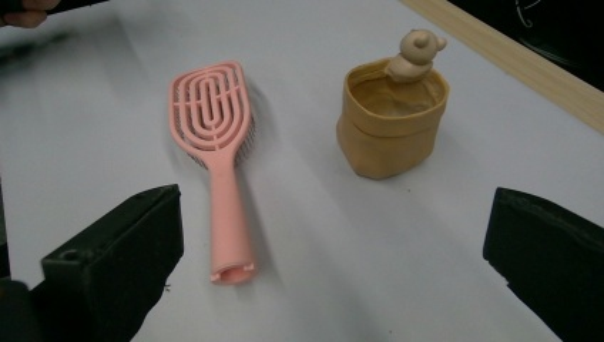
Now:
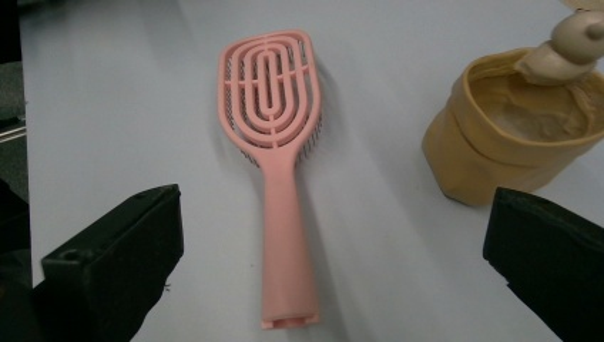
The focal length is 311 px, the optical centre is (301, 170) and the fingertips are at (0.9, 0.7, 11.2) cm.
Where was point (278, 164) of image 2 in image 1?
[220, 162]
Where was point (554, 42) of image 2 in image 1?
[402, 51]
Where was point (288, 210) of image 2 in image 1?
[229, 193]
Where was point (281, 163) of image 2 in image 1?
[223, 160]
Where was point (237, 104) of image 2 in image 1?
[185, 120]
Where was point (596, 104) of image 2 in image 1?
[437, 91]
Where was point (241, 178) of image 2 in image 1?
[193, 179]
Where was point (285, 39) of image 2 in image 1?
[222, 68]
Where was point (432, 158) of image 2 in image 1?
[343, 147]
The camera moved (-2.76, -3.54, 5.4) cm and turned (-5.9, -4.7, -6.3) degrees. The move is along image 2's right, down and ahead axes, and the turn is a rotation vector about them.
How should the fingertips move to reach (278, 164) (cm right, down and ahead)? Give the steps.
In image 1: (220, 162)
Lens distortion: small
Corrected for the turn = (220, 162) rotated by (5.9, 4.7, 6.3) degrees = (249, 123)
Parallax in y = 123 - 164 = -41 px
Pixels from centre = 123 - 170 = -47 px
Depth = (focal length · move down - pixels from centre · move ahead) / parallax = (311 · (-3.54) - (-47) · 5.4) / (-41) = (-1100.94 - (-253.8)) / (-41) = -847.14 / (-41) = 20.7 cm
Right of the camera = (x - centre x) · depth / focal length = (278 - 301) · 20.7 / 311 = -1.5 cm
Down from the camera = (y - centre y) · depth / focal length = (164 - 170) · 20.7 / 311 = -0.4 cm
Offset = (right, down, depth) - fingertips = (-1.5, -0.4, 20.7) - (0.9, 0.7, 11.2) = (-2.4, -1.1, 9.5) cm
If I closed now, would that point be between the fingertips? no
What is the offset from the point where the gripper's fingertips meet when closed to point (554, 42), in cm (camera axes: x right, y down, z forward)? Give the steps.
In image 1: (402, 51)
Lens distortion: small
Corrected for the turn = (402, 51) rotated by (5.9, 4.7, 6.3) degrees = (452, 22)
Parallax in x = 452 - 554 = -102 px
Pixels from centre = 452 - 301 = 151 px
Depth = (focal length · move right - pixels from centre · move ahead) / parallax = (311 · (-2.76) - 151 · 5.4) / (-102) = (-858.36 - 815.4) / (-102) = -1673.76 / (-102) = 16.4 cm
Right of the camera ≈ 13.5 cm
Down from the camera ≈ -6.9 cm
Offset = (right, down, depth) - fingertips = (13.5, -6.9, 16.4) - (0.9, 0.7, 11.2) = (12.6, -7.6, 5.2) cm
If I closed now, would that point be between the fingertips? no
